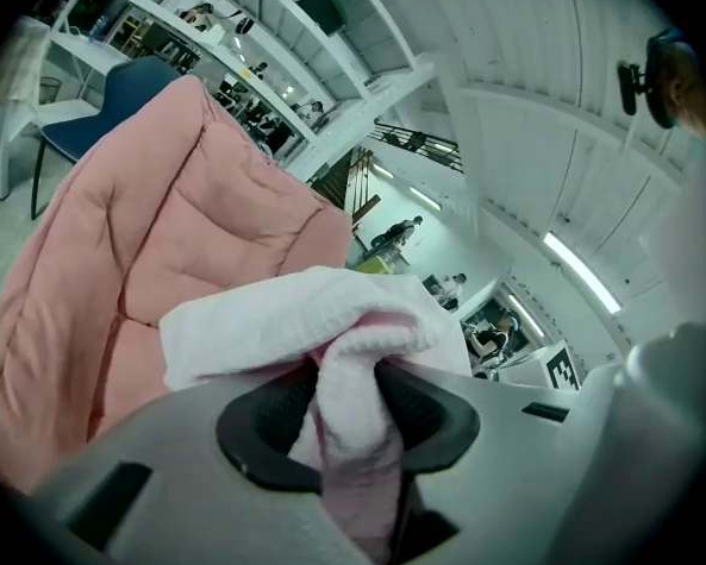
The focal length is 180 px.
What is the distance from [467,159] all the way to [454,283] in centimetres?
208.7

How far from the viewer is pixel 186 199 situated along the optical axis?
0.864 ft

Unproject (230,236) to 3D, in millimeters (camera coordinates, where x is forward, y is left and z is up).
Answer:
(370, 294, 109)

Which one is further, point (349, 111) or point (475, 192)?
point (475, 192)

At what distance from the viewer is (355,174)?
3.979 m

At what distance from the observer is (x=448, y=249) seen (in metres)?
3.464

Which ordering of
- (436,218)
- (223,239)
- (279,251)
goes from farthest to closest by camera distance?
(436,218) → (279,251) → (223,239)

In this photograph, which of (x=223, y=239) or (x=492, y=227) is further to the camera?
(x=492, y=227)

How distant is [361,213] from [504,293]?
12.334ft

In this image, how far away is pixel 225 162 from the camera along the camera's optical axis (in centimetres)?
28.1

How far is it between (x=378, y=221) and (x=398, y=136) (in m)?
2.457

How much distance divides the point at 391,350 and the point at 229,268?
1.416ft

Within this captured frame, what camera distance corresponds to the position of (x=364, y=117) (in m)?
1.058

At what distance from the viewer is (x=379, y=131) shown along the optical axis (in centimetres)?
417.9

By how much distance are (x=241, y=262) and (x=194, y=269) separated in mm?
111

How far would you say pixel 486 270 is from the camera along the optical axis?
301.4 centimetres

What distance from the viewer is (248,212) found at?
0.359 m

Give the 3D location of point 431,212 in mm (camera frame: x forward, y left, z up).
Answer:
(3726, -1794, 1573)

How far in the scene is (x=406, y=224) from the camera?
342.1cm

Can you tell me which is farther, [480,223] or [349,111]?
[480,223]

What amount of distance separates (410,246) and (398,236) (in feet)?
1.963

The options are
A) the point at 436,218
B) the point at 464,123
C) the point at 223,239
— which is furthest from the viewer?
the point at 436,218

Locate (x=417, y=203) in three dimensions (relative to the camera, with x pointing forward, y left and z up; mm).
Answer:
(3893, -1532, 1838)
